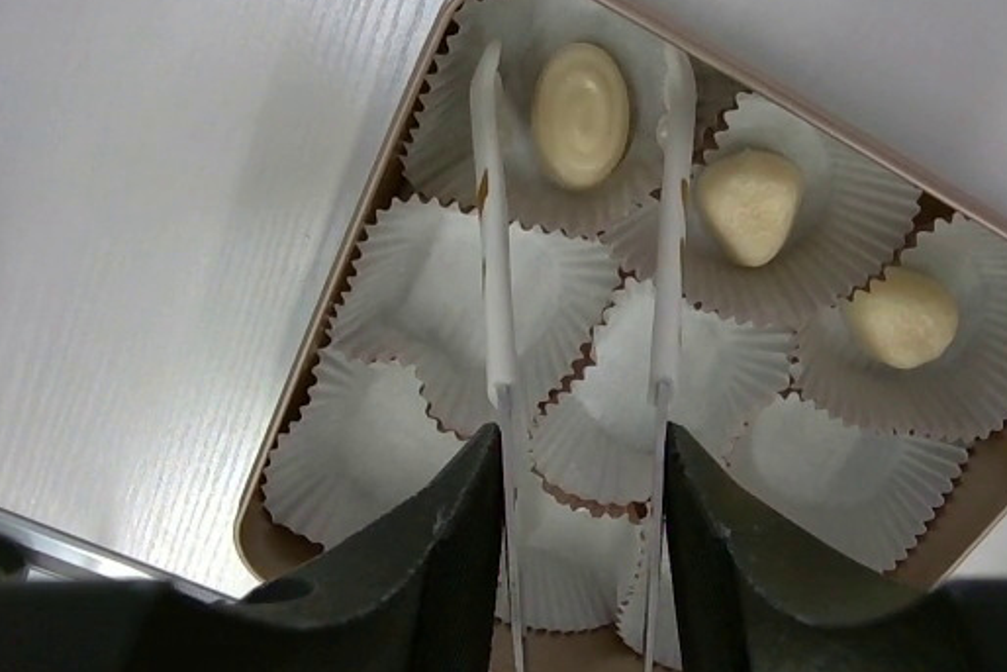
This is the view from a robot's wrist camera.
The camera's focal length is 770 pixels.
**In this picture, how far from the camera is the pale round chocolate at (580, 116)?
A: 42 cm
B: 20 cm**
B

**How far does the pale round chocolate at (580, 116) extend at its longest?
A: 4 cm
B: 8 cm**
A

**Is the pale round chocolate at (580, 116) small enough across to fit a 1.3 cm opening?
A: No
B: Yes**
A

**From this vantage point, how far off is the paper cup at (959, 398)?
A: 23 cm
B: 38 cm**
A

